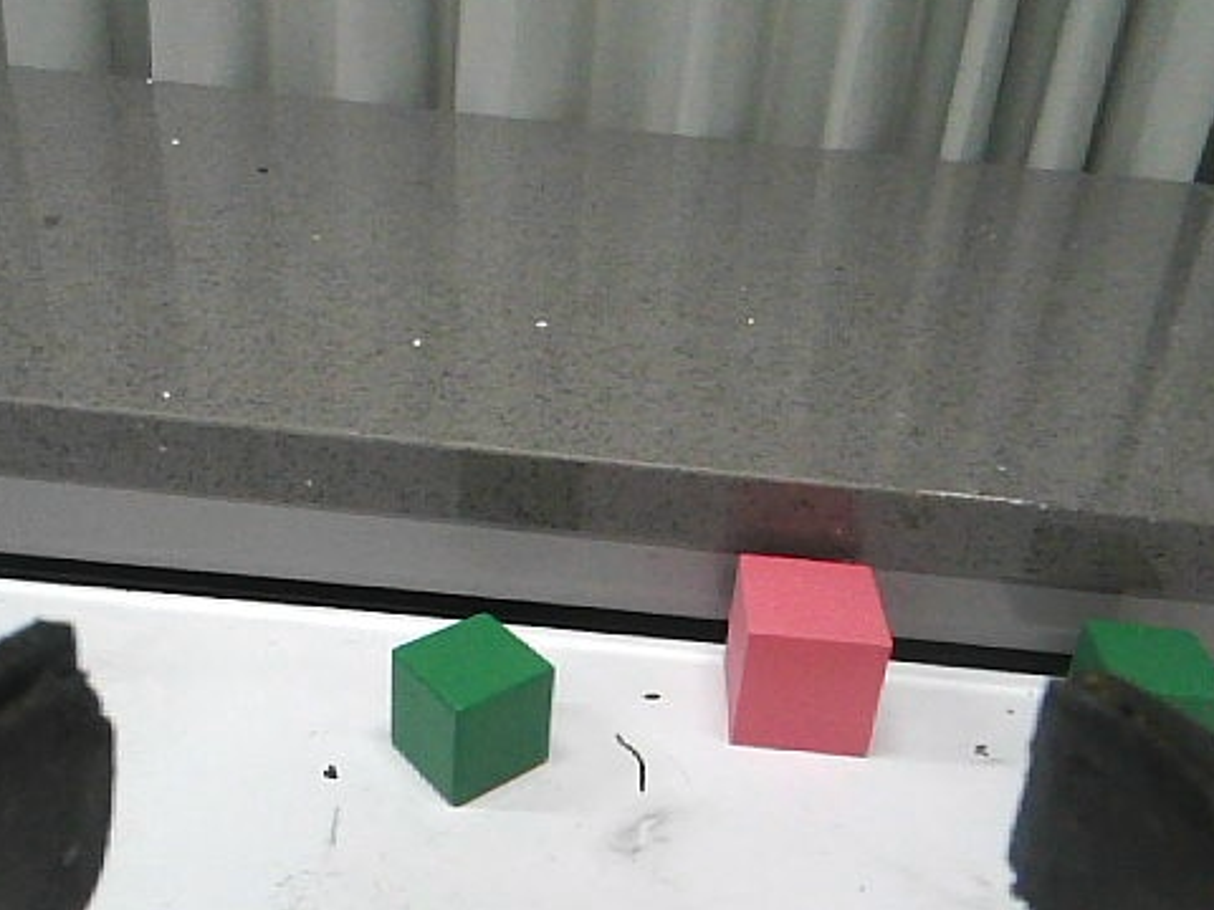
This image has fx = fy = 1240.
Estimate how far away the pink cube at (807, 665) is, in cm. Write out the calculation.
Physical size: about 8.2 cm
Edges: (799, 750), (817, 561)
Apparent size = sqrt((817 - 799)^2 + (750 - 561)^2) = 190 px
Distance from the camera = focal length * physical size / apparent size = 1240 * 8.2 / 190 = 53.5 cm
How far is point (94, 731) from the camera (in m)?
0.091
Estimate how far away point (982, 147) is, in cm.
111.6
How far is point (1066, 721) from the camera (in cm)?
9.2
